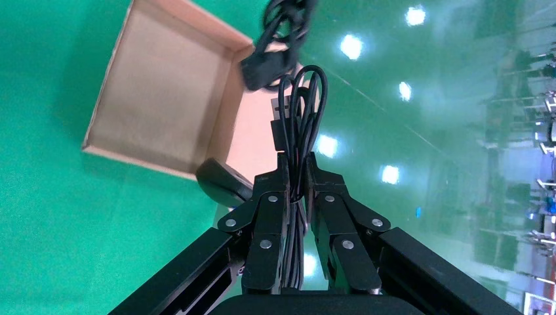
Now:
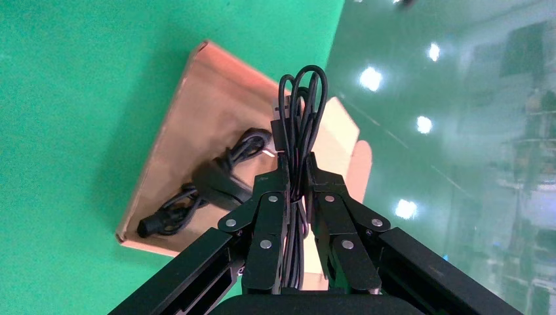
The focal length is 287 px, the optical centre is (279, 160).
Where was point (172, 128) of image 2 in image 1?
[125, 61]
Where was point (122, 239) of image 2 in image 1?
[82, 153]
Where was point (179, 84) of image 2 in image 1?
[128, 21]
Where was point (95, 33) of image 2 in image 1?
out of view
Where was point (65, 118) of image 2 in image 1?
[20, 46]
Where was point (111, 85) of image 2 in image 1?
[62, 19]
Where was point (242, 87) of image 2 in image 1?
[190, 28]
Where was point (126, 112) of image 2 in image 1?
[79, 45]
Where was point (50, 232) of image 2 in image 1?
[16, 146]
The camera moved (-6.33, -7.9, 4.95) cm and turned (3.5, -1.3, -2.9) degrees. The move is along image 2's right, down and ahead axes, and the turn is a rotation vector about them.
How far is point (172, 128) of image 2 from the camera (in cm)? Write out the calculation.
Match in image 1: (125, 61)
Lens distortion: small
Without the rotation = (125, 61) rotated by (-3.5, 1.3, 2.9) degrees = (141, 74)
Parallax in y = 74 − 128 = -54 px
Pixels from centre = 74 − 160 = -86 px
Depth = (focal length × move down − pixels from centre × move ahead) / parallax = (287 × (-7.9) − (-86) × 4.95) / (-54) = (-2267.3 − (-425.7)) / (-54) = -1841.6 / (-54) = 34.1 cm
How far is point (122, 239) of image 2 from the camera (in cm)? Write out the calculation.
Match in image 1: (82, 153)
Lens distortion: small
Without the rotation = (82, 153) rotated by (-3.5, 1.3, 2.9) degrees = (92, 161)
Parallax in y = 161 − 239 = -78 px
Pixels from centre = 161 − 160 = 1 px
Depth = (focal length × move down − pixels from centre × move ahead) / parallax = (287 × (-7.9) − 1 × 4.95) / (-78) = (-2267.3 − 4.95) / (-78) = -2272.25 / (-78) = 29.1 cm
